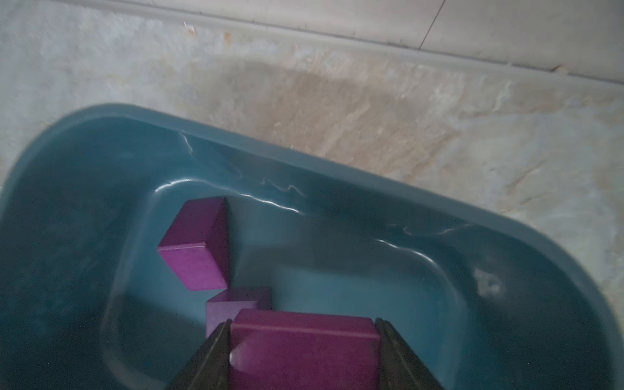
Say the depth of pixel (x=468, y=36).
13 centimeters.
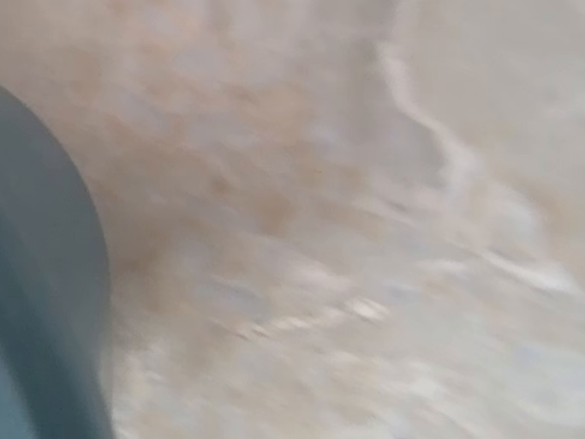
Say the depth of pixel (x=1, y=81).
12 centimeters.
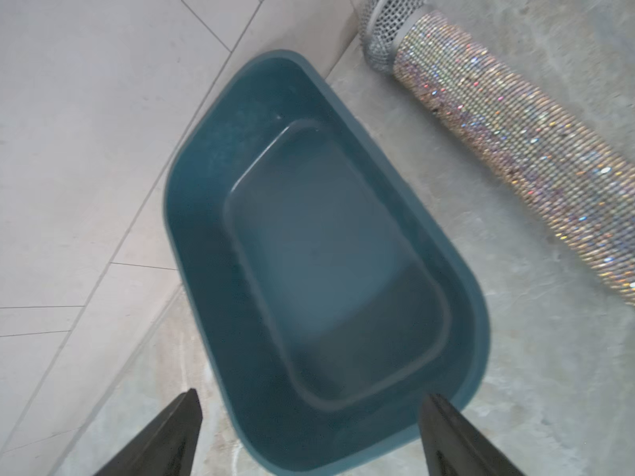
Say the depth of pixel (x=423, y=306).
19 centimeters.
